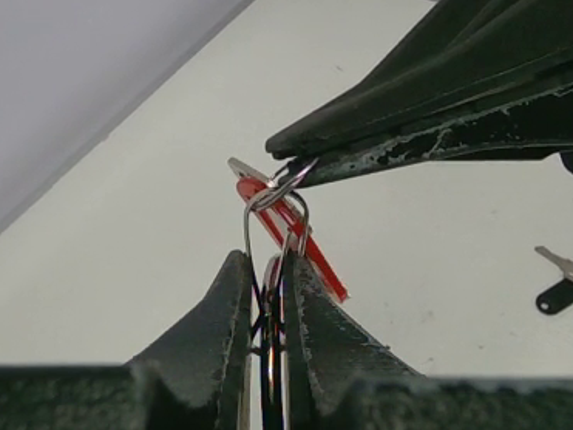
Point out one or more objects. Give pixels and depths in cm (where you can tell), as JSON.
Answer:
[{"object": "black-tagged key", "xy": [562, 285], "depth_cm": 53.3}, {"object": "keyring", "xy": [247, 229]}, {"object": "red-tagged key", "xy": [311, 252]}, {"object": "table", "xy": [445, 330], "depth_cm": 53.3}]

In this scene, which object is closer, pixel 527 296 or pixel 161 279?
pixel 527 296

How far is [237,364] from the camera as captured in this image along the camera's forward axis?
3.20 inches

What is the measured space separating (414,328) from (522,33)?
46.3 cm

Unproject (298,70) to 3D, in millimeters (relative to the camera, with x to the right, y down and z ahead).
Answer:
(16, -185, 770)

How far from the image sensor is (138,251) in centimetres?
65.2

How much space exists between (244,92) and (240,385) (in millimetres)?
718

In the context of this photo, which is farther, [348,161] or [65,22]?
[65,22]

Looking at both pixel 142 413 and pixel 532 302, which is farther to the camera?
pixel 532 302

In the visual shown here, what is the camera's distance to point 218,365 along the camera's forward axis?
0.079m

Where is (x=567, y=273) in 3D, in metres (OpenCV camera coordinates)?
(0.248, 0.051, 0.539)

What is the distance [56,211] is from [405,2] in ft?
1.723

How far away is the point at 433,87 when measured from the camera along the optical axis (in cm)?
11.0

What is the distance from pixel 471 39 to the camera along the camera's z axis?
0.353ft

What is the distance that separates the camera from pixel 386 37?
77.1 centimetres

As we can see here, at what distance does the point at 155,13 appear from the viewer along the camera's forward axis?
0.786 metres

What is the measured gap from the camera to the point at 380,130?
116mm

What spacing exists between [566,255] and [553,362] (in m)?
0.103
